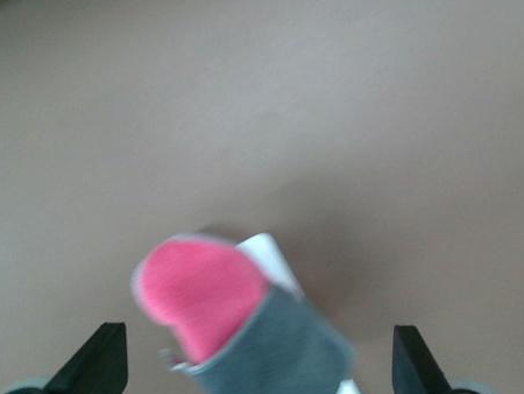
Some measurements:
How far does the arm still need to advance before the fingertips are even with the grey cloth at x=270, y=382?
Approximately 165 millimetres.
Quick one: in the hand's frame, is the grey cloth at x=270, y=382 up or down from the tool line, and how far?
118 millimetres down.
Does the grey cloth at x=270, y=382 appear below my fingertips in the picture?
Yes.
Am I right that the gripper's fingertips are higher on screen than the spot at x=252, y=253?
No.
